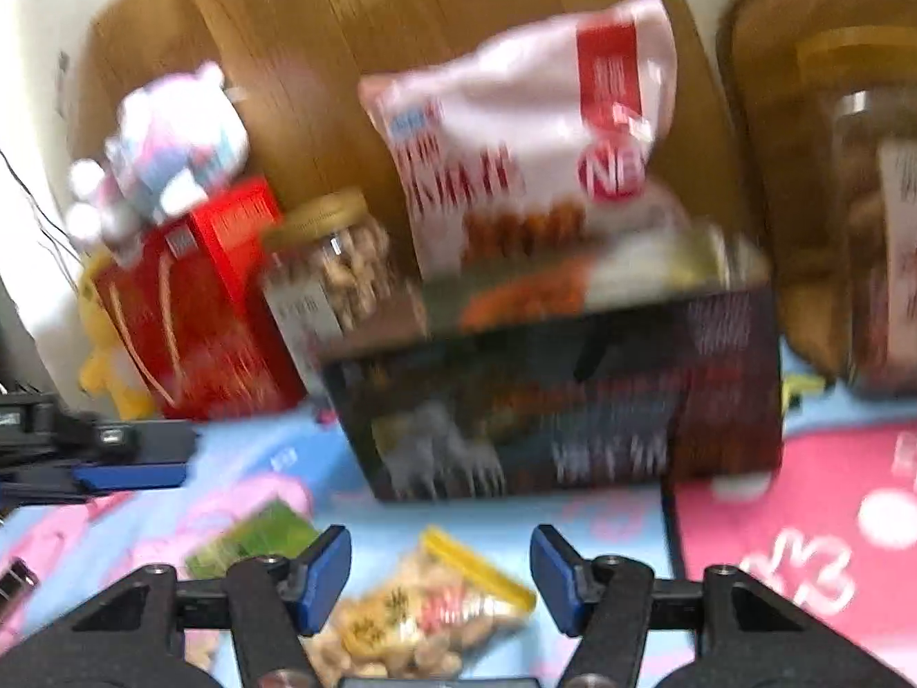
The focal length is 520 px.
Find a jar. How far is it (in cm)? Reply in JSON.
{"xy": [326, 274], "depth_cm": 35.2}
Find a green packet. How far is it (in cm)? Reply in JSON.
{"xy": [276, 530], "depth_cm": 27.3}
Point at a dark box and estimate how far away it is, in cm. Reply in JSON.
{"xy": [622, 361], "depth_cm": 18.4}
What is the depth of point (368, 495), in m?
0.279
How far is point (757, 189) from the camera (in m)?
0.291
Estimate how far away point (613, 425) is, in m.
0.199
